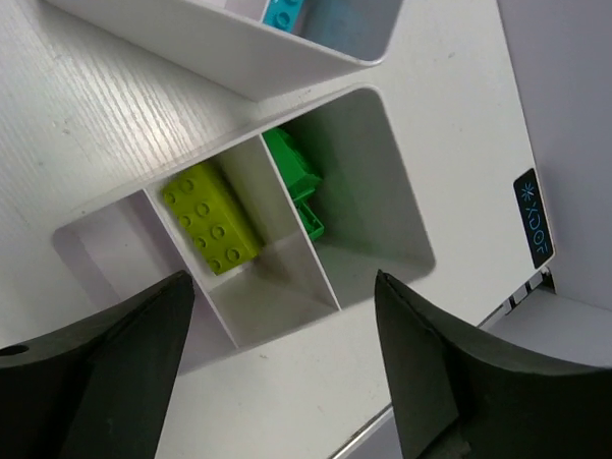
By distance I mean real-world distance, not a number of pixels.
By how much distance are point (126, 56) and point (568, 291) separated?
50.6 centimetres

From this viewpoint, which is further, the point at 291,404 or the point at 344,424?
the point at 344,424

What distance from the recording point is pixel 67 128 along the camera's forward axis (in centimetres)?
23.0

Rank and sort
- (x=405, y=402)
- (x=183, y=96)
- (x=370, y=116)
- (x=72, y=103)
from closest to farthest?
1. (x=405, y=402)
2. (x=370, y=116)
3. (x=72, y=103)
4. (x=183, y=96)

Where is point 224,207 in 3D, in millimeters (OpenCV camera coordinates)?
(-47, -13, 229)

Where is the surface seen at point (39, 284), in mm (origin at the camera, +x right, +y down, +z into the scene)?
(-161, 33, 235)

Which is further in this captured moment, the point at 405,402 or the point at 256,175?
the point at 256,175

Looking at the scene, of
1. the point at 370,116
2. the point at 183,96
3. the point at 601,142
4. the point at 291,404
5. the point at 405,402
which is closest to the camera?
the point at 405,402

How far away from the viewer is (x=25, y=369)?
0.06 m

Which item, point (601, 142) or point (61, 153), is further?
point (601, 142)

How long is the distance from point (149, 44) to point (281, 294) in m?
0.16

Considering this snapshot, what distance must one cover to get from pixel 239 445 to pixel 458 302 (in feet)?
0.79

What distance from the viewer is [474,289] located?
1.318ft

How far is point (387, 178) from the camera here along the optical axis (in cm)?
18.7

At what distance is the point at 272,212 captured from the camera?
20.3cm

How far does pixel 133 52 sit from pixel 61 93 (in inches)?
1.90

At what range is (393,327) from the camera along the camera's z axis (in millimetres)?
123

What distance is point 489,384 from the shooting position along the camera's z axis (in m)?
0.06

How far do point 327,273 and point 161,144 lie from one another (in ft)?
0.44

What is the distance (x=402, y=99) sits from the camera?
0.33m

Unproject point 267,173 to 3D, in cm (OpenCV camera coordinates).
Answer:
(-1.7, -2.5, 17.9)

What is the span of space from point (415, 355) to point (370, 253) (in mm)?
133

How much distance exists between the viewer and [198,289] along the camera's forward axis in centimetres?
19.5
